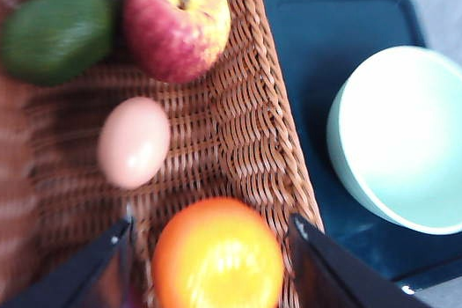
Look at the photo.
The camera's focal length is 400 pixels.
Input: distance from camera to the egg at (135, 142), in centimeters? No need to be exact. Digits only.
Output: 25
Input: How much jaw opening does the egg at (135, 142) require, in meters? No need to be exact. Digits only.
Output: 0.04
